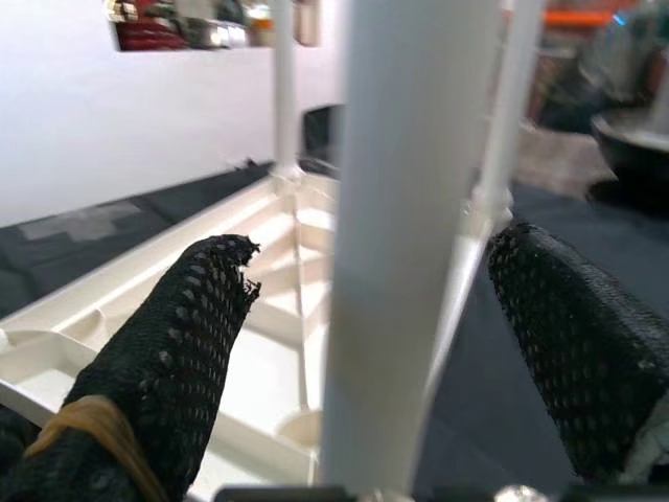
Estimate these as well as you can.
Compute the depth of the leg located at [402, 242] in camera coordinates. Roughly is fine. 0.09 meters.
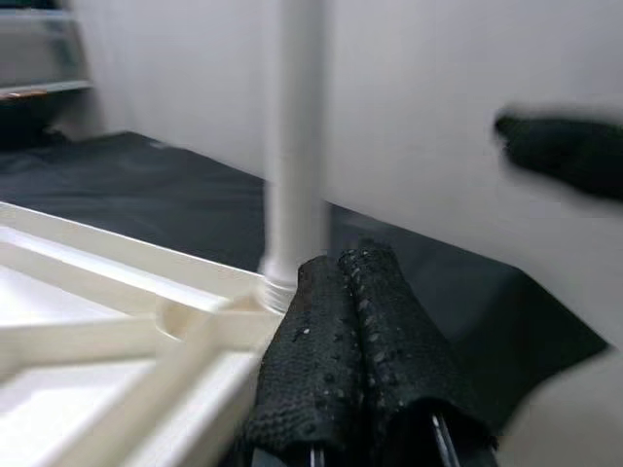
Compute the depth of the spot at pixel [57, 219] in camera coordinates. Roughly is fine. 0.49 meters.
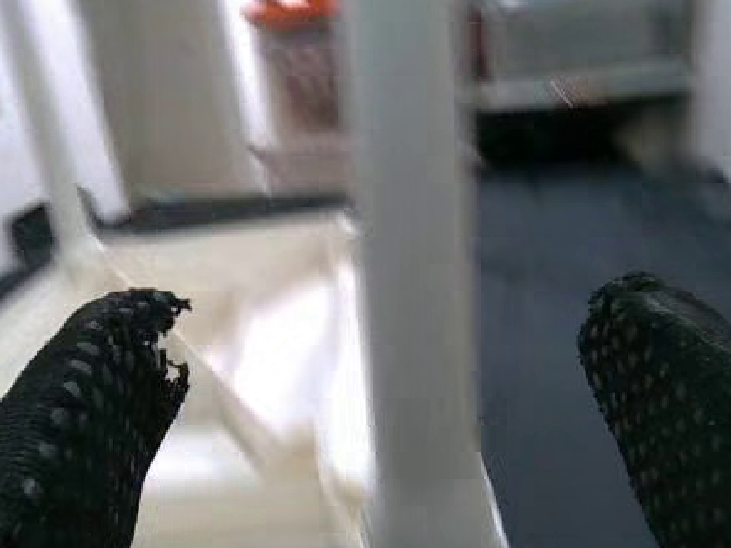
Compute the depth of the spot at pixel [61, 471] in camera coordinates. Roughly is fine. 0.06 meters.
